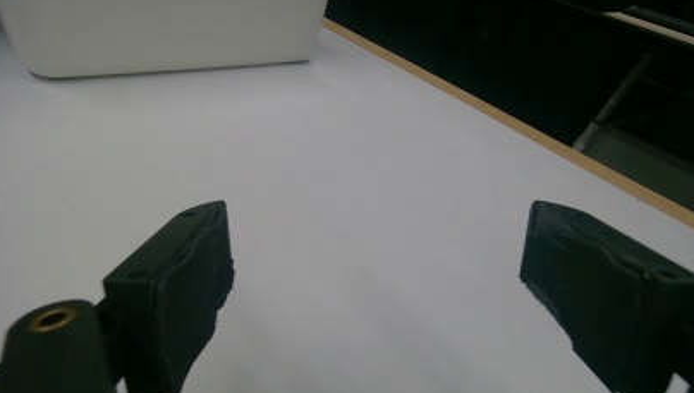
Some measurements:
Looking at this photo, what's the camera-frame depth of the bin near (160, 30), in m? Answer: about 0.296 metres
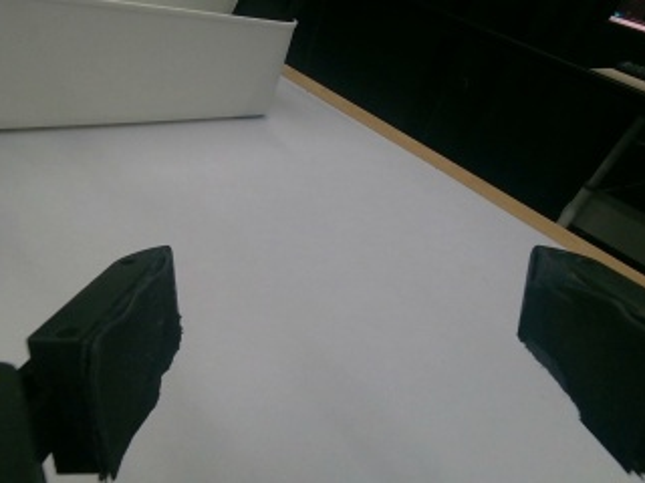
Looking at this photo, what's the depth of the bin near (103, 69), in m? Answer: about 0.311 metres
